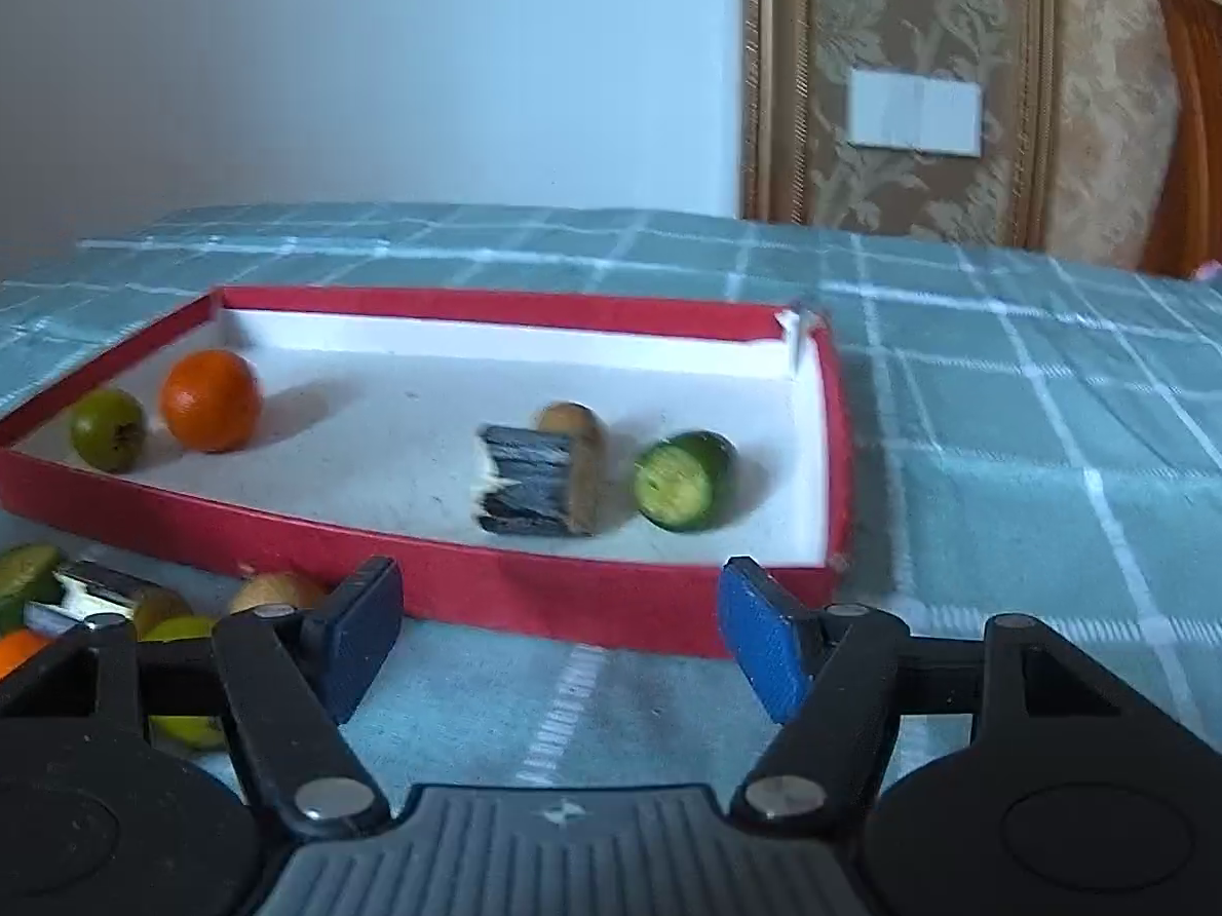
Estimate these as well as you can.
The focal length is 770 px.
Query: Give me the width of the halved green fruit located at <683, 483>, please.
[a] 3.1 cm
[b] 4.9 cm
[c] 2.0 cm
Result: [a] 3.1 cm
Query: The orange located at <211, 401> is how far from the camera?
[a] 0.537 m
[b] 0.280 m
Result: [b] 0.280 m
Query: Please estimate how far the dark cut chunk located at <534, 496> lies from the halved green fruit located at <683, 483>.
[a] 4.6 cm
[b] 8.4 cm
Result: [a] 4.6 cm
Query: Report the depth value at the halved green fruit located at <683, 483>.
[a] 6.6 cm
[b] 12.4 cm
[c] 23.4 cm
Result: [c] 23.4 cm
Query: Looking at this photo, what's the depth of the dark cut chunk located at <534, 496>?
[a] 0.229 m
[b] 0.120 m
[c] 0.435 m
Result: [a] 0.229 m
